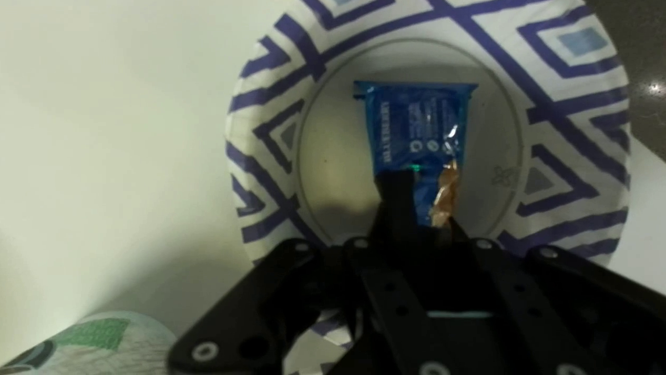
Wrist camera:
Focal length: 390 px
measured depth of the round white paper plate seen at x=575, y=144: 0.150 m
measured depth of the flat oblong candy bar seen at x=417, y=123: 0.145 m
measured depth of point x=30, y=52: 0.156 m
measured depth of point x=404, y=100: 0.145 m
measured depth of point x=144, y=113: 0.162 m
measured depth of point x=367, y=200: 0.167 m
